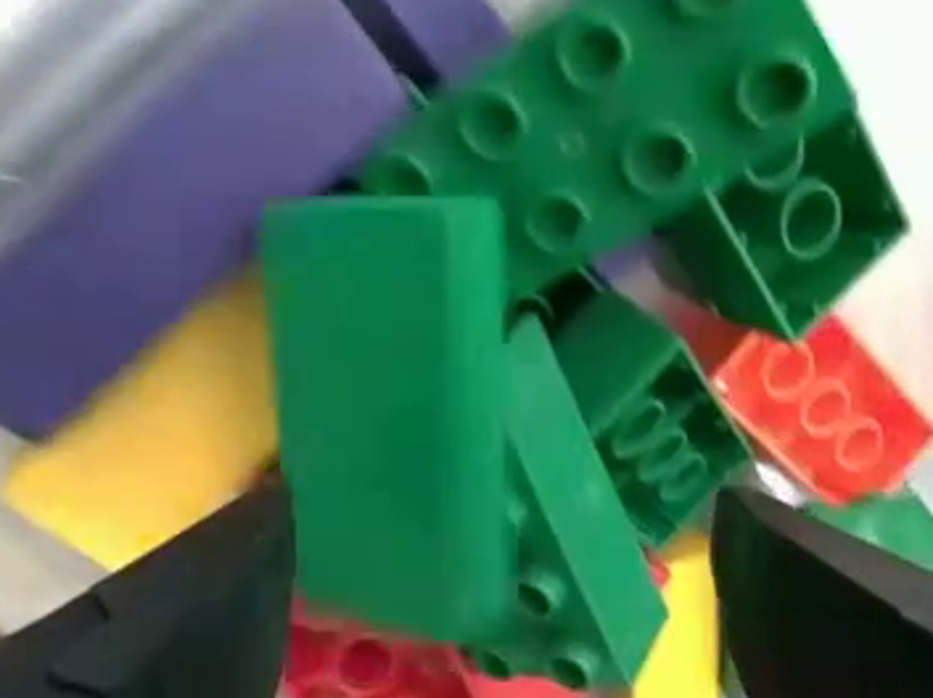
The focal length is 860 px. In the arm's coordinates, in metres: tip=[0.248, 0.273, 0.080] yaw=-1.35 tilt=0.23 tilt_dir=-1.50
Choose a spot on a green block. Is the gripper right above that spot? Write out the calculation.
Green block: at (379, 403)
Going straight down, the gripper lands at: (489, 473)
Gap right in the picture ≈ -0.014 m
Gap up in the picture ≈ 0.009 m
Picture right, in the arm's axes = (cos(yaw), sin(yaw)) = (cos(-1.35), sin(-1.35)) = (0.219, -0.976)
Picture up, in the arm's axes = (-sin(yaw), cos(yaw)) = (0.976, 0.219)
Move = gap right × picture right + gap up × picture up = -0.014 × (0.219, -0.976) + 0.009 × (0.976, 0.219) = (0.006, 0.016) m
New position = tip + move = (0.248, 0.273) + (0.006, 0.016) = (0.254, 0.289) m
Length of the move = √(0.006² + 0.016²) = 0.017 m
Lined up (within 0.02 m)? 0.017 < 0.02, so yes
